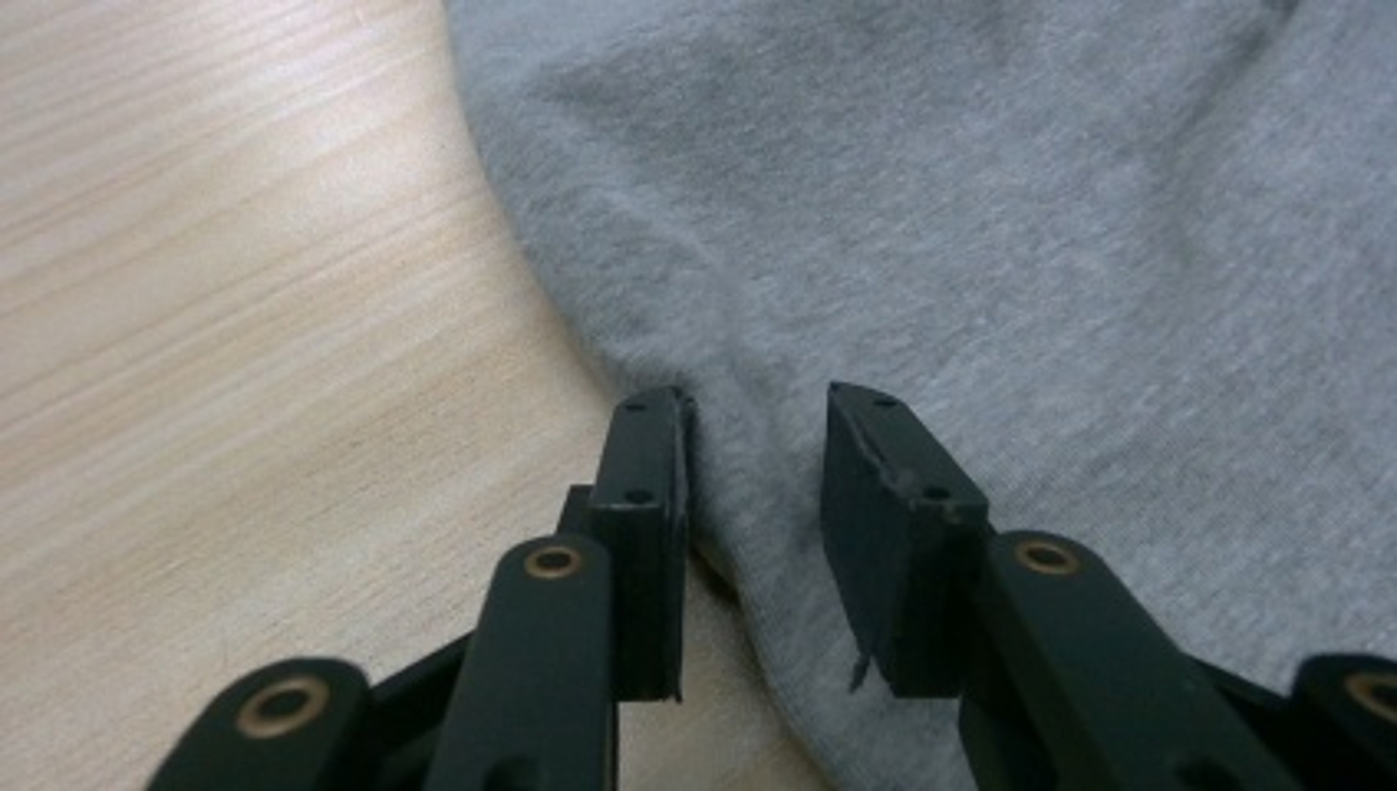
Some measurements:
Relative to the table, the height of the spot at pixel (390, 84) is 0.0 cm.
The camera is 11.0 cm above the table.
